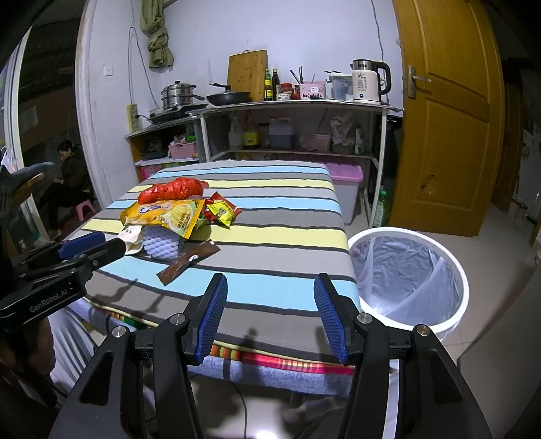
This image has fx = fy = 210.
[request] Which lies at the greater depth: the point at (365, 198) or the sachet at pixel (188, 261)?
[reply] The point at (365, 198)
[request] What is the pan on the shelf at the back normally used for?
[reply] It is used for cooking or frying food on a stove.
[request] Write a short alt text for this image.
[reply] Black robot grippers in front of a striped table with colourful packets on it, in a room with a yellow door.
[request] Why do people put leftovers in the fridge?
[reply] To keep them from spoiling quickly
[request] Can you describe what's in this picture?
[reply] A table with a striped cloth holds several packets and a dark brown item, with a white tub beside it, a shelf of kitchen things behind it, and black robot grippers in the foreground.
